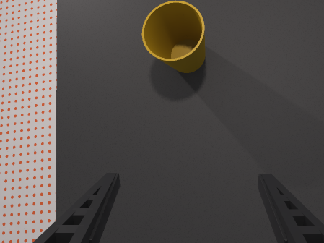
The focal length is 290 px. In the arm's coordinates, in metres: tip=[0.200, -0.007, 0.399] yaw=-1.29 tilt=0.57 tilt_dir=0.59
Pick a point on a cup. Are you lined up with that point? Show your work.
Cup: at (176, 35)
Spot straight below the gripper: (232, 163)
Gap right in the image ≈ -0.086 m
Gap up in the image ≈ 0.205 m
Image right, in the arm's axes = (cos(yaw), sin(yaw)) = (cos(-1.29), sin(-1.29)) = (0.277, -0.961)
Image up, in the arm's axes = (-sin(yaw), cos(yaw)) = (0.961, 0.277)
Move = gap right × image right + gap up × image up = -0.086 × (0.277, -0.961) + 0.205 × (0.961, 0.277) = (0.173, 0.139) m
Goal = tip + move = (0.200, -0.007) + (0.173, 0.139) = (0.373, 0.132) m
Distance to move = √(0.173² + 0.139²) = 0.222 m
Lined up (within 0.02 m)? 0.222 ≥ 0.02, so no
